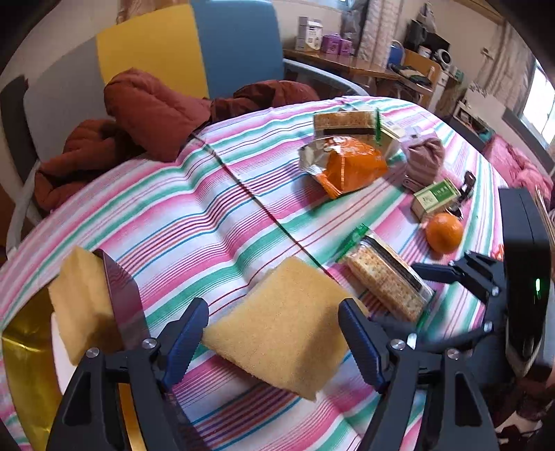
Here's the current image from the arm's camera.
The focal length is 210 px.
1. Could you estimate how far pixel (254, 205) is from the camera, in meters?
That's 0.222m.
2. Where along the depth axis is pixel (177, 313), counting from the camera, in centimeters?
The camera is 16.4cm from pixel (177, 313).
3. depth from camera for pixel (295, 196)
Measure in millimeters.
It's about 235mm away.
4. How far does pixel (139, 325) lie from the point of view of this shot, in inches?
About 5.5in from the camera.
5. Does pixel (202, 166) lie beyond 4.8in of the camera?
Yes.
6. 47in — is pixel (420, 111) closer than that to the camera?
Yes.
